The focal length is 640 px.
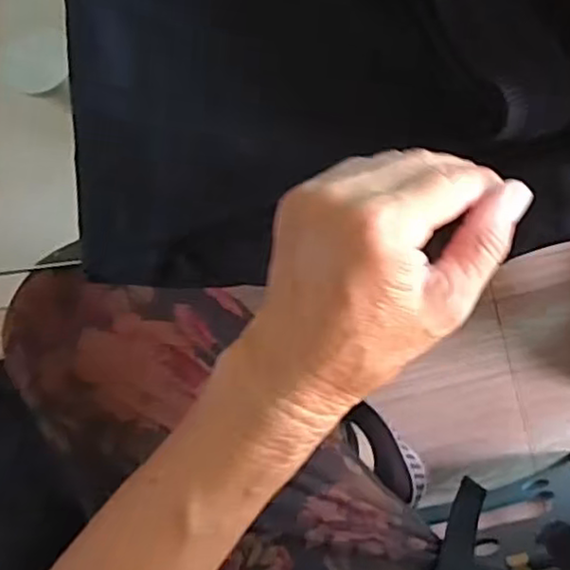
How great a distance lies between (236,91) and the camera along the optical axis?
38.1 cm

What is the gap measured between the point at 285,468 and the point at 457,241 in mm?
112

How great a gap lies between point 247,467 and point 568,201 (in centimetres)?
21.2

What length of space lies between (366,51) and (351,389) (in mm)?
220

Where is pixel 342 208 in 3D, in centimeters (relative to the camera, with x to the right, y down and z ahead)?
(2.2, -3.0, 24.1)

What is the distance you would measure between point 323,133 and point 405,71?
6.6 cm

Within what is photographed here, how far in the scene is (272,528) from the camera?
446 millimetres

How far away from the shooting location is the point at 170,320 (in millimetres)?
436

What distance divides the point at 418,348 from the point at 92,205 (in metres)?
0.206

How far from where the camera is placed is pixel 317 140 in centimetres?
39.3

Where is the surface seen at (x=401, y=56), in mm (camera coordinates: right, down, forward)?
(73, -145, 381)

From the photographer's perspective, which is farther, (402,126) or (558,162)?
(402,126)

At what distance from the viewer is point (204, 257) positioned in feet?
1.246

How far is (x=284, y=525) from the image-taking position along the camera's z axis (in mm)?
449

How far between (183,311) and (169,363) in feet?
0.109

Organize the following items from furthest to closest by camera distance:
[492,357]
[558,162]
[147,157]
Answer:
[492,357]
[147,157]
[558,162]

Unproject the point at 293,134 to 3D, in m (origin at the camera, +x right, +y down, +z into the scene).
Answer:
(0.007, -0.094, 0.390)

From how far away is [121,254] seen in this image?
0.372m

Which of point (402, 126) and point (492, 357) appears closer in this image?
point (402, 126)

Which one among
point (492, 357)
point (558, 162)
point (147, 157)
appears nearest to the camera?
point (558, 162)

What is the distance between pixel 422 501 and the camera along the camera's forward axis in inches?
29.63

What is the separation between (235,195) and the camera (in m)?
0.384

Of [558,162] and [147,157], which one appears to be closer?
[558,162]
